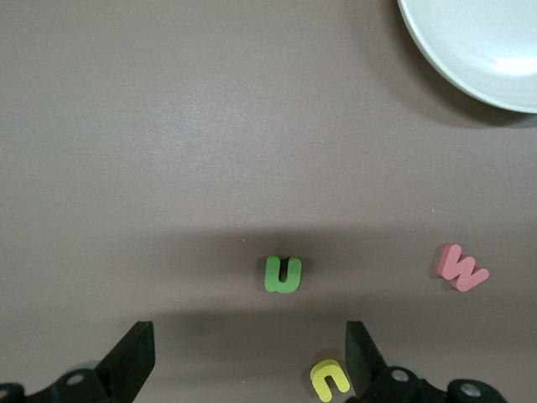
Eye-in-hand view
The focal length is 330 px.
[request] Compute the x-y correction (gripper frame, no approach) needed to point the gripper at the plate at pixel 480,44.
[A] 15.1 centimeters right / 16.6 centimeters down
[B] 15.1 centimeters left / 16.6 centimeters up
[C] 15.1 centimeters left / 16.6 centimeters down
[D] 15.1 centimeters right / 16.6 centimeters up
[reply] [D]
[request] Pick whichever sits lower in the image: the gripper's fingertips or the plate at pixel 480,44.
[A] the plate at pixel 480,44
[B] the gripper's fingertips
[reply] [B]
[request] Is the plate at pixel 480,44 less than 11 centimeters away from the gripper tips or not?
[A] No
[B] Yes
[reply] [A]
